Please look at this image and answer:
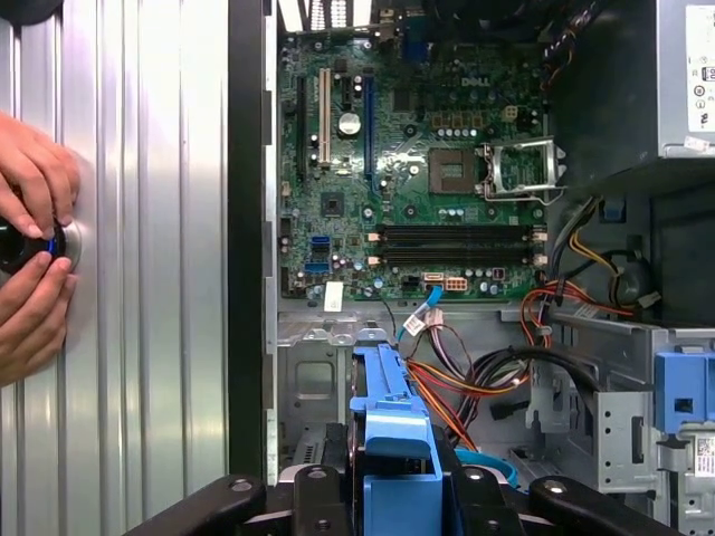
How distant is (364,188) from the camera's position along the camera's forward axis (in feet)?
1.33

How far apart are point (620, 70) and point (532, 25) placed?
0.259ft

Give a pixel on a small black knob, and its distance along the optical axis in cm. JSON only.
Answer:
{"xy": [25, 247], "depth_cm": 37.3}

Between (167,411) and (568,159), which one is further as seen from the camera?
(167,411)

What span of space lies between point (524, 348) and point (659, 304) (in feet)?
0.49

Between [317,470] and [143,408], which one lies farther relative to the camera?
[143,408]

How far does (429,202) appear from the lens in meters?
0.41

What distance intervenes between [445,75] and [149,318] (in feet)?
1.19

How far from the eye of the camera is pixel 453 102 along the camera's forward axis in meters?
0.41

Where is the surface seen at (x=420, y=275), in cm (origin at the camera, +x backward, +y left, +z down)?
(-40.4, -5.8, 0.1)

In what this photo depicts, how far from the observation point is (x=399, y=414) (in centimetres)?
12.9

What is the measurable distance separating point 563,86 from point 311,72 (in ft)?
0.74

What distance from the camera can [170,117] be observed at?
16.57 inches

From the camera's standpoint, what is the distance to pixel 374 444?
11.9cm

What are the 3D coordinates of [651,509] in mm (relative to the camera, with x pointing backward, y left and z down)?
(-269, -182, 146)

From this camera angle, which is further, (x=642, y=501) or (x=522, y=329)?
(x=522, y=329)

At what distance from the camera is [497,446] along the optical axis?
42.2cm

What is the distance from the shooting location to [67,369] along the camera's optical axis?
41.9 cm
